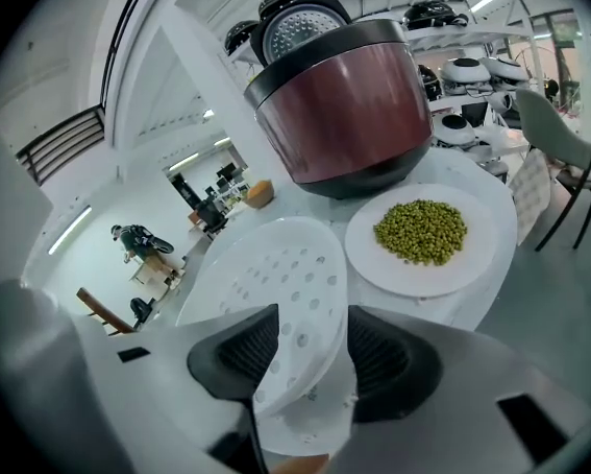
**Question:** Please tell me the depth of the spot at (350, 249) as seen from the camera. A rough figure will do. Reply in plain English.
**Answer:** 16 cm from the camera.

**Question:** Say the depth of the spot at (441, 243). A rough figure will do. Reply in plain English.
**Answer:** Around 10 cm.

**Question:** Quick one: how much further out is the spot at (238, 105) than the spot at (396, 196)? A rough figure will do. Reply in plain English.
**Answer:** The spot at (238, 105) is farther by 65 cm.

